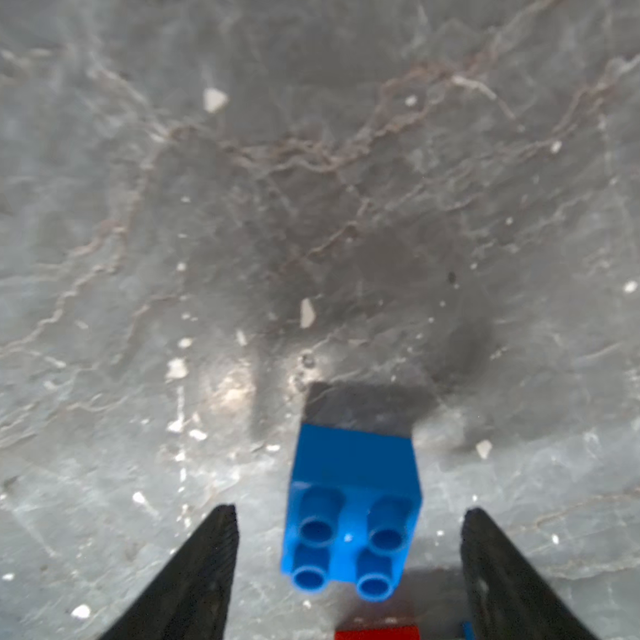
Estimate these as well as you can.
Could you tell me whether the blue lego brick at pixel (354, 501) would fit into a gap 66 millimetres wide?
yes
